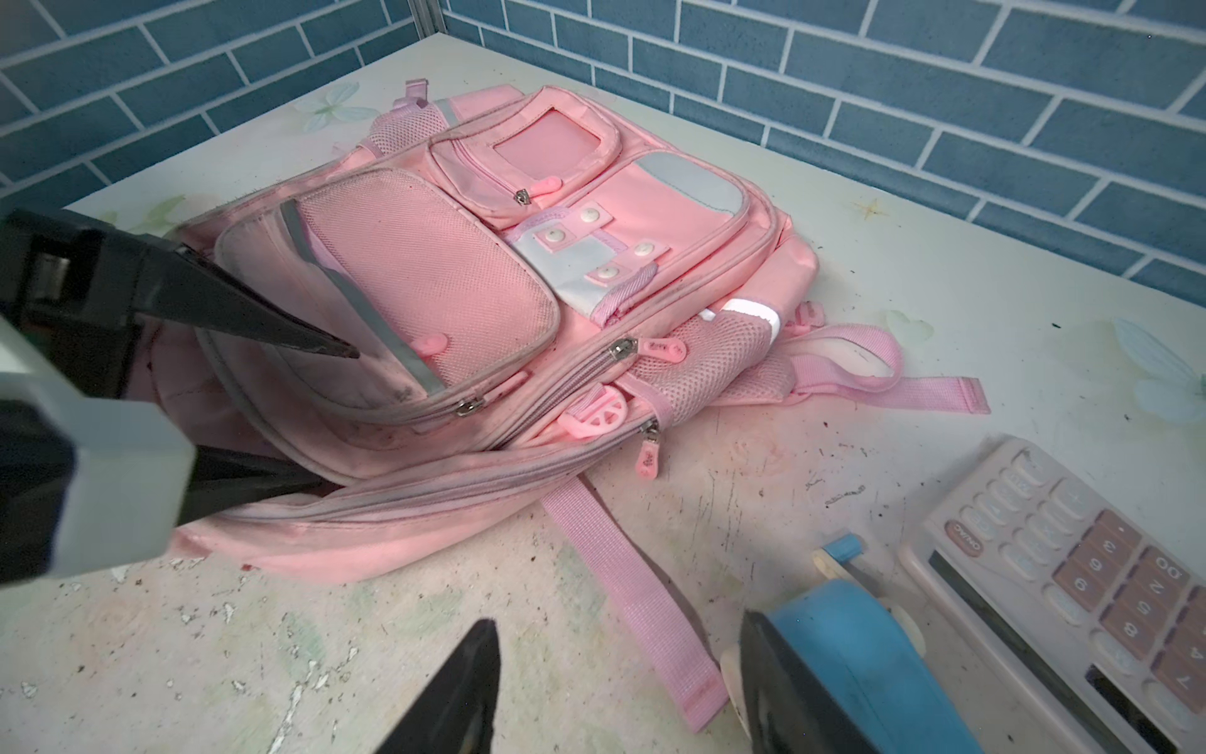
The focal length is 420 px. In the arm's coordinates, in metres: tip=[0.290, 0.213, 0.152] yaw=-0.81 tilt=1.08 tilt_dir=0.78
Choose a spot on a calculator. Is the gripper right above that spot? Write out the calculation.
Calculator: at (1074, 603)
Spot straight below the gripper: (621, 680)
Offset right in the picture: about 0.218 m
Offset up in the picture: about 0.026 m
Picture right, in the arm's axes = (cos(yaw), sin(yaw)) = (cos(-0.81), sin(-0.81)) = (0.689, -0.724)
Picture up, in the arm's axes = (-sin(yaw), cos(yaw)) = (0.724, 0.689)
Move = offset right * picture right + offset up * picture up = 0.218 * (0.689, -0.724) + 0.026 * (0.724, 0.689) = (0.169, -0.140) m
Target = tip + move = (0.290, 0.213) + (0.169, -0.140) = (0.459, 0.073) m
Length of the move = sqrt(0.169^2 + (-0.140)^2) = 0.219 m
Lined up (within 0.02 m)? 0.219 >= 0.02, so no
